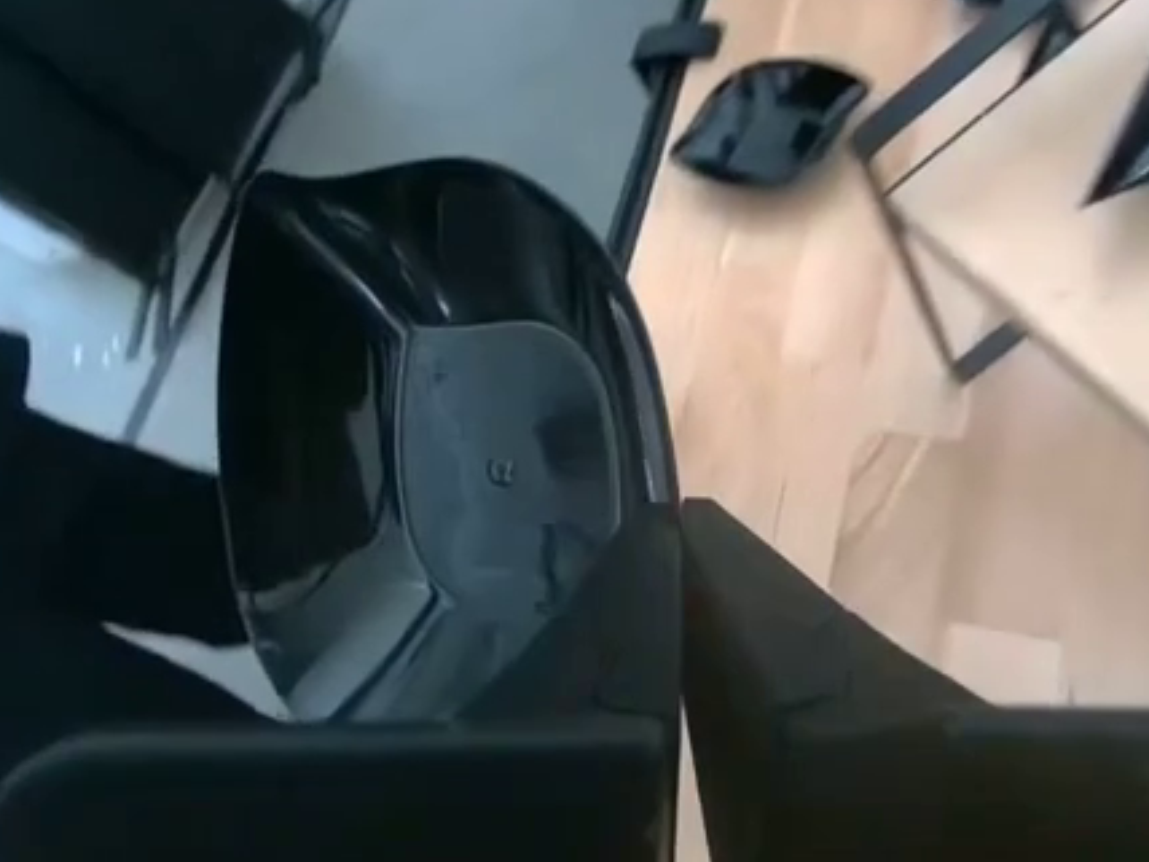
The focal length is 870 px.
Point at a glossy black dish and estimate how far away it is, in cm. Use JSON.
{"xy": [774, 114], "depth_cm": 47.3}
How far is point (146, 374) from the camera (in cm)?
215.0
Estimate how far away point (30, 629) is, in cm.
64.3
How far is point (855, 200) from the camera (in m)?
0.449
